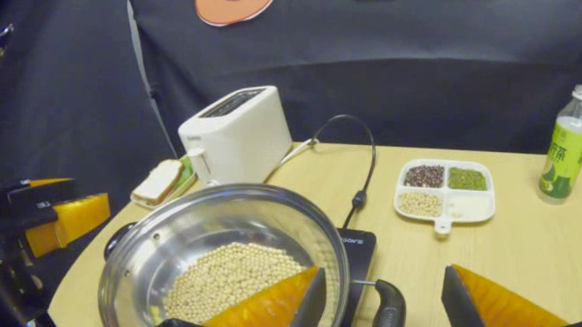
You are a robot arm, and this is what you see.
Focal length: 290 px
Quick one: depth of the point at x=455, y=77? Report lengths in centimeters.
51.6 cm
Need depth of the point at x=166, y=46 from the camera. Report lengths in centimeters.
76.4 cm
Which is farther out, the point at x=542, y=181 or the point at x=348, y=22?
the point at x=348, y=22
